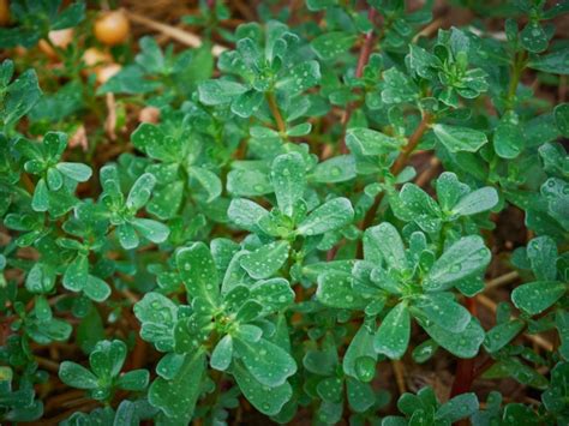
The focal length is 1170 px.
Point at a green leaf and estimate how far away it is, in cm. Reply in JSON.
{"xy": [457, 263], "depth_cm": 35.6}
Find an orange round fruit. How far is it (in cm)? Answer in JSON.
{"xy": [112, 28], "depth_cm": 53.8}
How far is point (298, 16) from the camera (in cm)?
56.0
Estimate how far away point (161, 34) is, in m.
0.572
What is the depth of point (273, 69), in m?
0.397
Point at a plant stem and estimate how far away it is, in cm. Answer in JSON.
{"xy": [358, 75], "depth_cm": 44.9}
